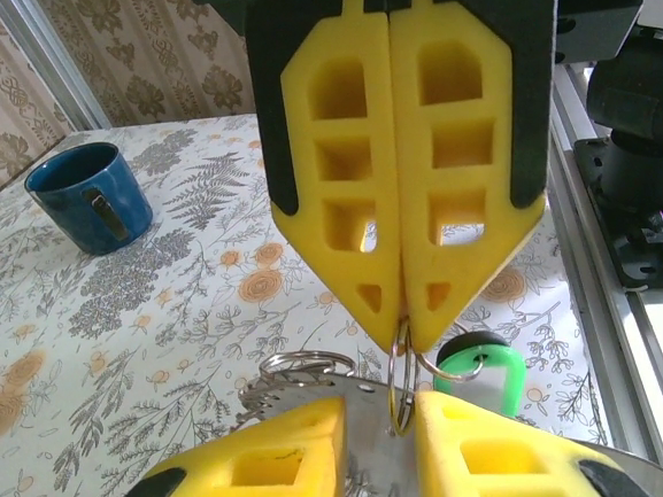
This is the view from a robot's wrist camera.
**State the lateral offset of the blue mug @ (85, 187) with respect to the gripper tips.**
26.6 cm to the left or so.

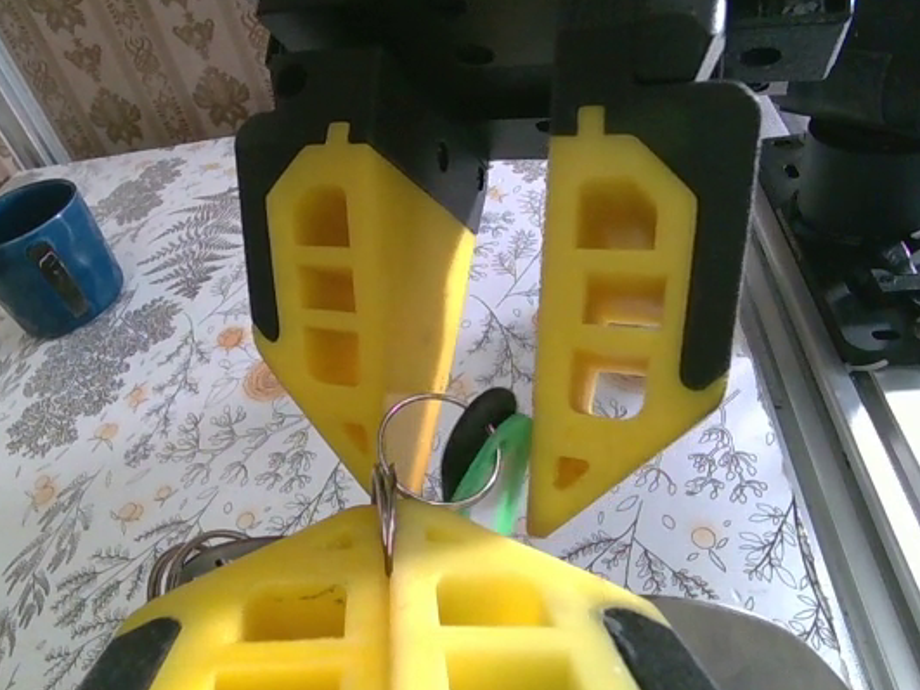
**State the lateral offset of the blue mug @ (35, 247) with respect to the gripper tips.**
22.7 cm to the left or so.

